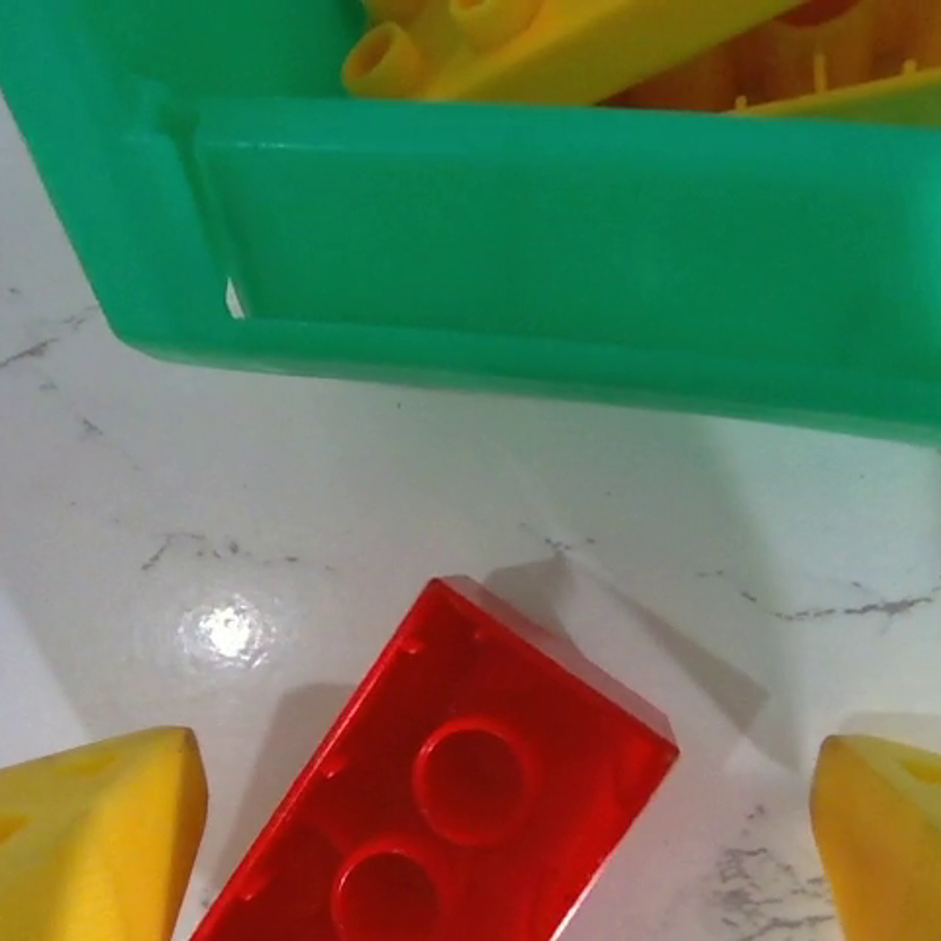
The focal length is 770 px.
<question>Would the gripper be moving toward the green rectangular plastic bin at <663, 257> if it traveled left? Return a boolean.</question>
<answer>False</answer>
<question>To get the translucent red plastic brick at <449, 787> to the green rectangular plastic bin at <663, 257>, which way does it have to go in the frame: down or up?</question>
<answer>Up.</answer>
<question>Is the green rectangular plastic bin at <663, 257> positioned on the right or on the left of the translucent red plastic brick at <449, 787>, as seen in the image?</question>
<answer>Right.</answer>
